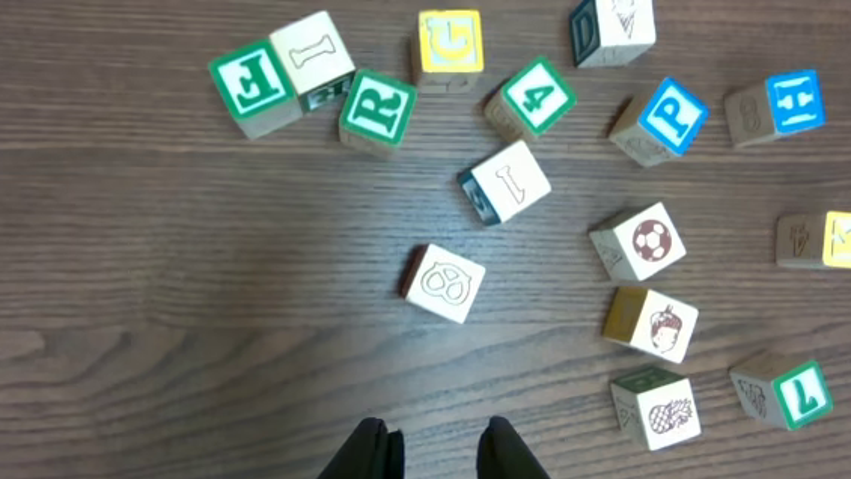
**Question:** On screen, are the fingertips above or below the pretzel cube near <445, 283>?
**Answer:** The fingertips appear below the pretzel cube near <445, 283> in the picture.

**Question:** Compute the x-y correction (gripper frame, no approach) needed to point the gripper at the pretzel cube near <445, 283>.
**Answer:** It's 0.011 meters to the right and 0.034 meters down.

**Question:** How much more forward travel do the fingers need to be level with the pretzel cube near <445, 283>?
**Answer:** Close to 0.134 meters.

